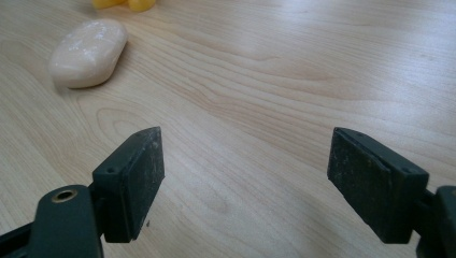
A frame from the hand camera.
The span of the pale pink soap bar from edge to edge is 5.2 centimetres.
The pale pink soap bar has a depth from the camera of 18.3 centimetres.
